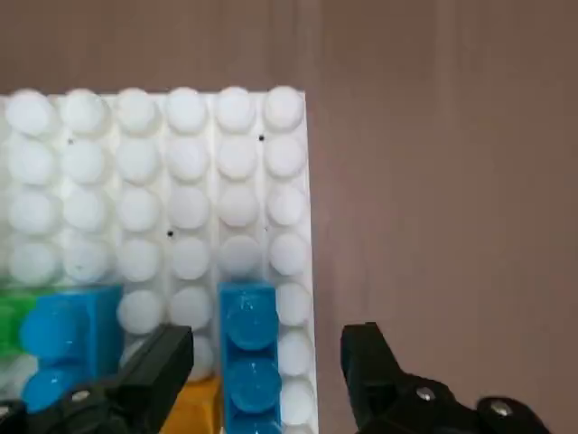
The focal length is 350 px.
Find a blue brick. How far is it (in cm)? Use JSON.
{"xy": [248, 353], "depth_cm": 18.2}
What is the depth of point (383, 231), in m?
0.263
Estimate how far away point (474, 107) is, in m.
0.272
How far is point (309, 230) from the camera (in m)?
0.234
